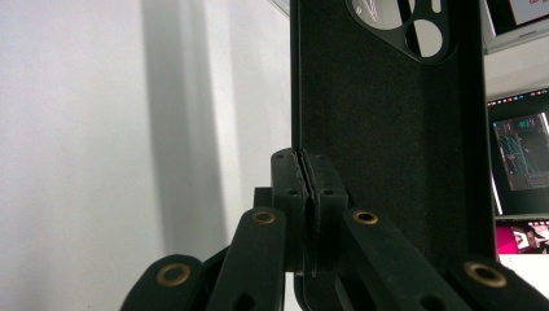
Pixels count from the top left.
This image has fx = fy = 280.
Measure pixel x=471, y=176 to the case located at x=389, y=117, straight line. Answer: 38 millimeters.
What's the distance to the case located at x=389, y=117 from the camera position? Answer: 107 millimeters.
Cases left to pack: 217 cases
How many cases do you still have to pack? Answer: There are 217 cases left to pack.
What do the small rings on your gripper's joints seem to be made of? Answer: They seem to be made of a brass-coloured metal.
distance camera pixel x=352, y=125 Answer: 106 millimeters.
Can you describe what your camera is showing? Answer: A black gripper is at the edge of a black phone case with camera cutouts, over a pale surface, with some screens along the right side.
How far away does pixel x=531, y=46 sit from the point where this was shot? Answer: 1097 millimeters.
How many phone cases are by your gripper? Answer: There is one phone case by your gripper.
